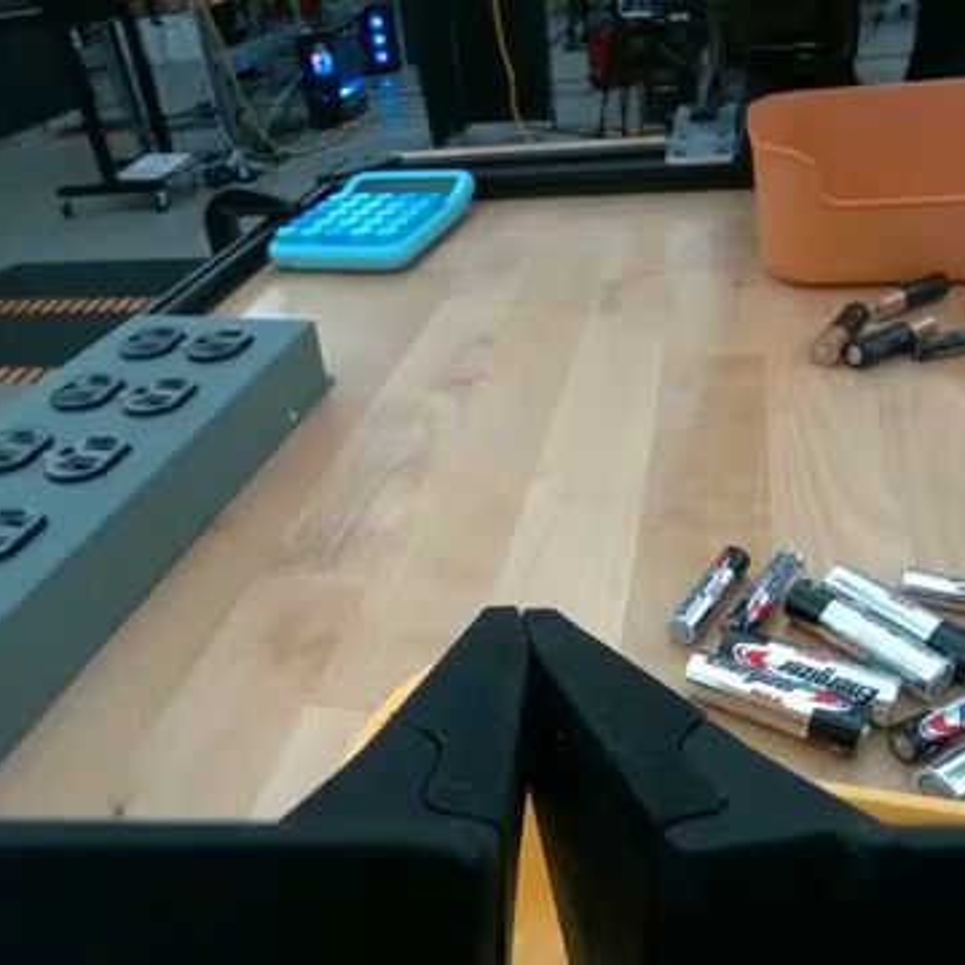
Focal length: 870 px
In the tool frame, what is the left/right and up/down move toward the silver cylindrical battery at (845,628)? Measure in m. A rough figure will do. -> Move the gripper 0.11 metres to the right and 0.07 metres down.
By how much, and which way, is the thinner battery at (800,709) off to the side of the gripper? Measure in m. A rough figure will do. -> 0.08 metres to the right, more or less.
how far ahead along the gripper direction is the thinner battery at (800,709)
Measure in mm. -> 104 millimetres along the approach axis.
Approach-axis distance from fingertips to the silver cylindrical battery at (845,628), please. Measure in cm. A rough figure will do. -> Around 13 centimetres to go.
